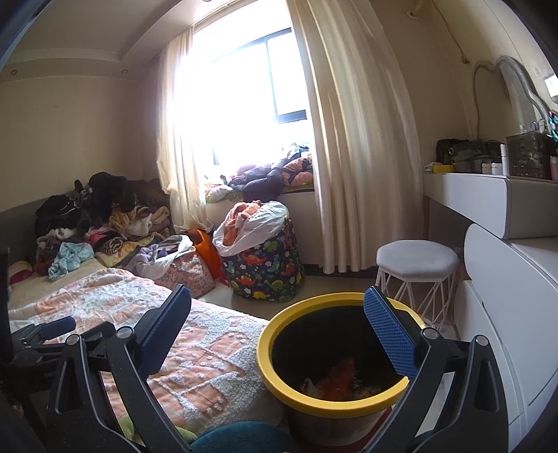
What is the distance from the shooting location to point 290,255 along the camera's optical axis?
4.339 feet

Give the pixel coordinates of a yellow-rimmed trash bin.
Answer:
(315, 406)

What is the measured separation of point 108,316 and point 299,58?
5.273 feet

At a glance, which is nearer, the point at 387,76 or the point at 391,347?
the point at 391,347

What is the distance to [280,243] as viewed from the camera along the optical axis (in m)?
1.242

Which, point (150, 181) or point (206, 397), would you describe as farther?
point (150, 181)

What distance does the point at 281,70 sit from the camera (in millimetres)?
1921

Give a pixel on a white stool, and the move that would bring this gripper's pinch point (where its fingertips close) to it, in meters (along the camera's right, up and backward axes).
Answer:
[416,264], offset (0.477, -0.086, -0.486)

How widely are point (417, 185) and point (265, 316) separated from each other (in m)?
1.181

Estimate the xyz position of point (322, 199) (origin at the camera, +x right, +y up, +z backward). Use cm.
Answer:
(26.4, 17.8, -124.7)

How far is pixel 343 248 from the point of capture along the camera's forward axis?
1285 millimetres

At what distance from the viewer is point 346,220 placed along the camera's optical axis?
4.113 feet

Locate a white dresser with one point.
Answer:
[502, 313]

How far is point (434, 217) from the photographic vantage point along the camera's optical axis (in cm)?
105.1

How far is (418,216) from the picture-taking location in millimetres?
1086

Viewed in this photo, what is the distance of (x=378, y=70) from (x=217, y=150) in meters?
2.073

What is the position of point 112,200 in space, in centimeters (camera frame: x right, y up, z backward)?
(-138.7, 23.7, -139.0)

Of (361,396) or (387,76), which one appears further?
(387,76)

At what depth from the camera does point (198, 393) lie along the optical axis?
0.221 metres

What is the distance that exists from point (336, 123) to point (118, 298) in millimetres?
1328

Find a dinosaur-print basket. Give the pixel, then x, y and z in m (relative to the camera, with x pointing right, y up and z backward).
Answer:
(264, 268), at (-0.074, -0.227, -1.224)
